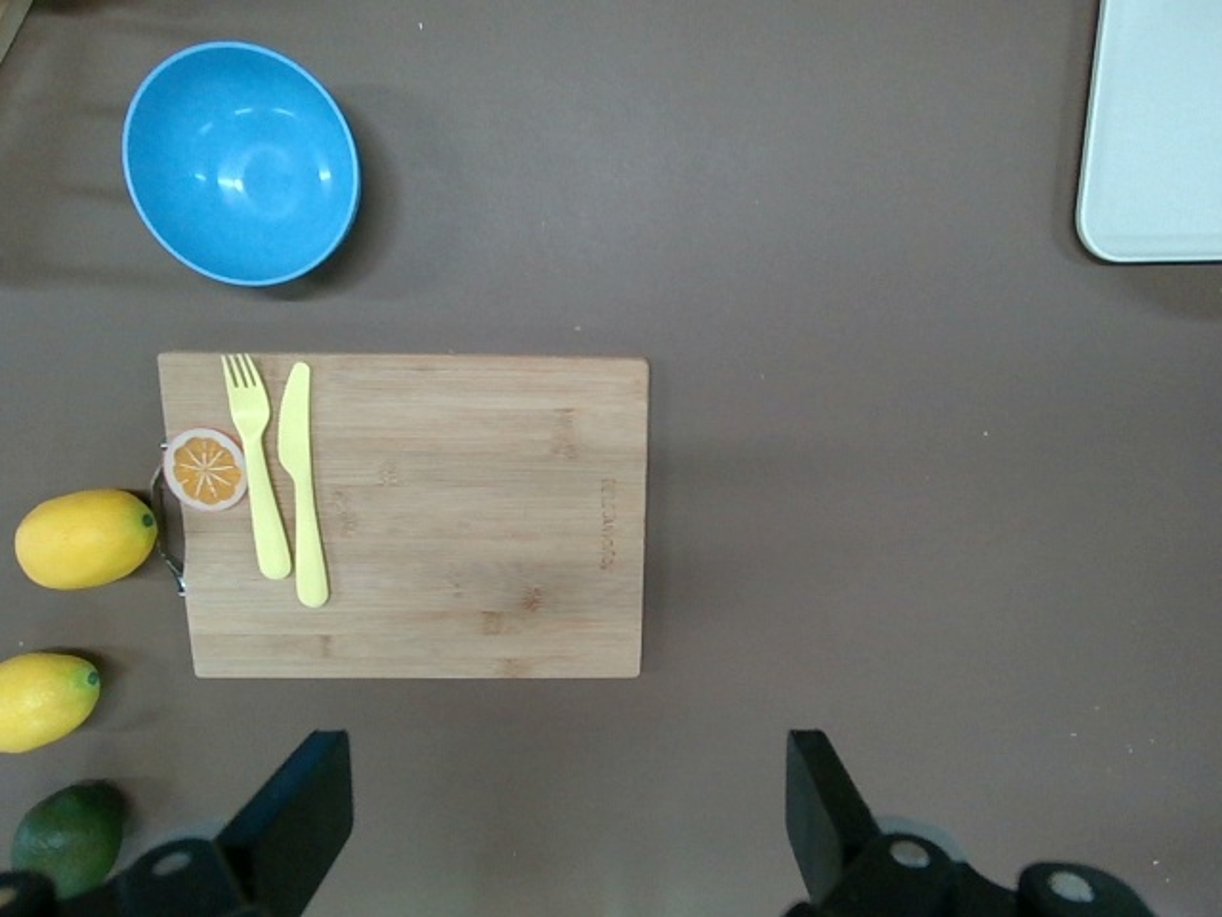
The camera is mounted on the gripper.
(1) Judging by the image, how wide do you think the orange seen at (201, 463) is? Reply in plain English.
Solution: The true width of the orange seen at (201, 463) is 5.4 centimetres.
